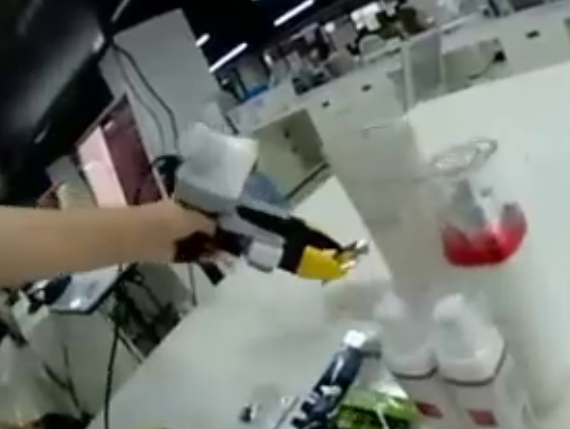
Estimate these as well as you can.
farthest of the spot at pixel (382,330) and the spot at pixel (67,407): the spot at pixel (67,407)
the spot at pixel (247,73) observed depth: 536.3 cm
depth at the spot at pixel (390,384): 30.9 cm
the spot at pixel (150,247) depth: 41.6 cm
